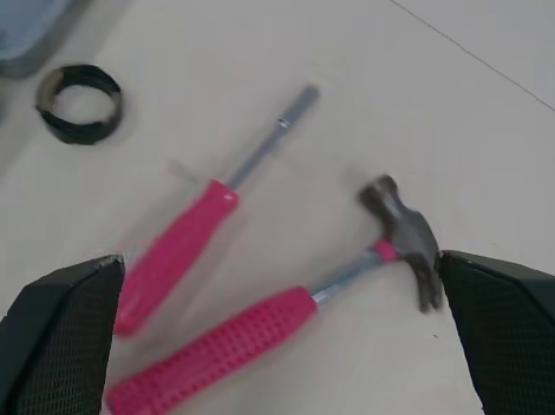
Is the black tape roll located at (74, 74) to the left or right of the pink-handled screwdriver located at (177, 248) in the image?
Left.
If the fingers spread to 10 cm, is the black tape roll located at (74, 74) narrow enough for them? Yes or no?
Yes.
For the hammer located at (151, 393) to end up horizontally centred in the image, which way sideways does it need to move?
Right.
In the picture, does the path from the black tape roll located at (74, 74) to the hammer located at (151, 393) go down or up?
Down.
Which way, up or down in the image, would the black tape roll located at (74, 74) have to slide to end up at the pink-handled screwdriver located at (177, 248)?
Down.
